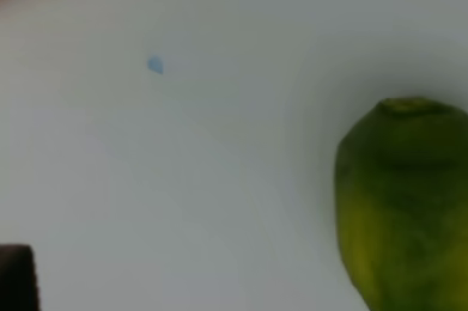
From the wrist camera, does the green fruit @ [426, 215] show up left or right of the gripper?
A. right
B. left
A
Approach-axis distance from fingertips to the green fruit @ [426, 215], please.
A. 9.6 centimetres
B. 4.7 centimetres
A
